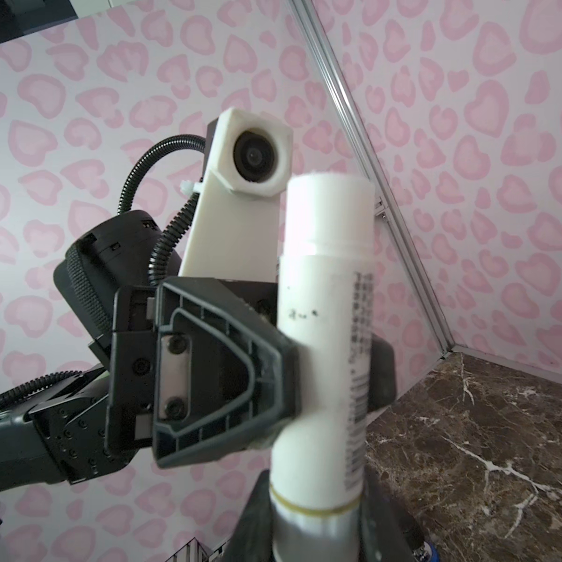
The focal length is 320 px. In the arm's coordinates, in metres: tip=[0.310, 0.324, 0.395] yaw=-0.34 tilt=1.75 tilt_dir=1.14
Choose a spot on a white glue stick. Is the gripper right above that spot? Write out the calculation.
White glue stick: at (325, 284)
Going straight down, the gripper lands at: (308, 462)
Gap right in the image ~ 0.029 m
Gap up in the image ~ -0.011 m, after correcting for the viewing angle (in raw pixels, the point is above the landing spot)
Image right, in the arm's axes = (cos(yaw), sin(yaw)) = (cos(-0.34), sin(-0.34)) = (0.943, -0.333)
Image up, in the arm's axes = (-sin(yaw), cos(yaw)) = (0.333, 0.943)
Move = gap right * image right + gap up * image up = 0.029 * (0.943, -0.333) + (-0.011) * (0.333, 0.943) = (0.024, -0.020) m
New position = tip + move = (0.310, 0.324) + (0.024, -0.020) = (0.334, 0.304) m
Length of the move = sqrt(0.024**2 + (-0.020)**2) = 0.031 m
Lined up (within 0.02 m)? 0.031 >= 0.02, so no
